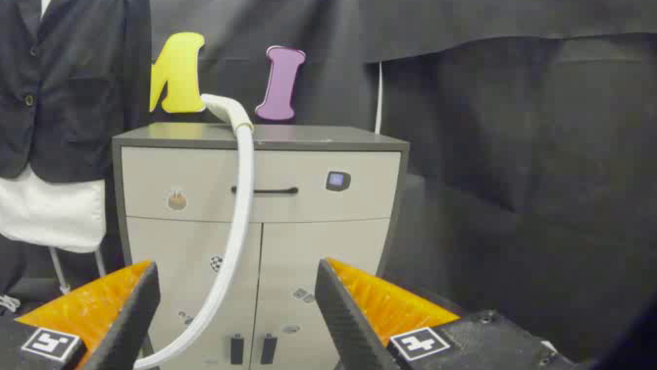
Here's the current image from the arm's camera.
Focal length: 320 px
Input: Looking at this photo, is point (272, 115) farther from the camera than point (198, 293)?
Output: yes
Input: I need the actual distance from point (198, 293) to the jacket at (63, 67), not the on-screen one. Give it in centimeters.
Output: 62.1 centimetres
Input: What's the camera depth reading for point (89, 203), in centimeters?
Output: 51.4 centimetres
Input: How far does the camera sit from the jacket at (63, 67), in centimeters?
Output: 43.4 centimetres
